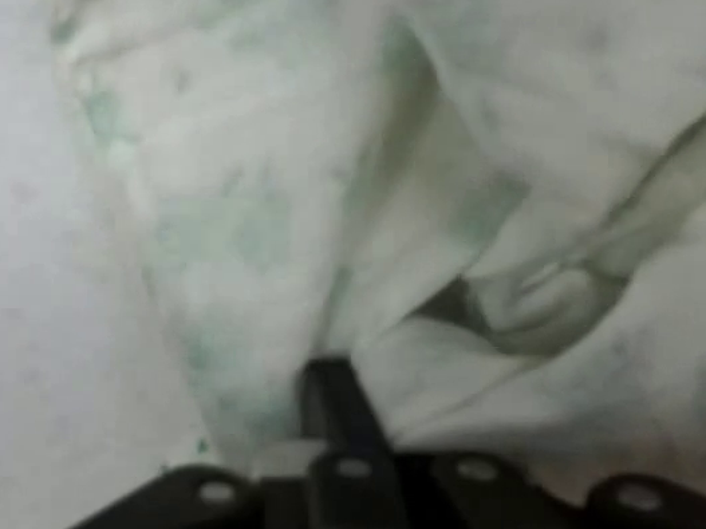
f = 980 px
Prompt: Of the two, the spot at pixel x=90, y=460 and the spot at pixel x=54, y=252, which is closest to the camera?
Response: the spot at pixel x=54, y=252

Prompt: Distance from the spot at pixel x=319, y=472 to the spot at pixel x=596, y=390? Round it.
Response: approximately 0.04 m

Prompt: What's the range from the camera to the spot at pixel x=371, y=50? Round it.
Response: approximately 0.15 m

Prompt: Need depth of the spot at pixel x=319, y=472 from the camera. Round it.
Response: approximately 0.13 m

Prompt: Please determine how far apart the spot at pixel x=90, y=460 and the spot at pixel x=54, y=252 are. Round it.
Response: approximately 0.05 m

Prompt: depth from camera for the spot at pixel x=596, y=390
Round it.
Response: approximately 0.14 m

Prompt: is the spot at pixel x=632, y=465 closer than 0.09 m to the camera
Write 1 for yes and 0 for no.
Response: 0

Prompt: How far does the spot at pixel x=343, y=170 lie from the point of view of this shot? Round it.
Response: approximately 0.15 m

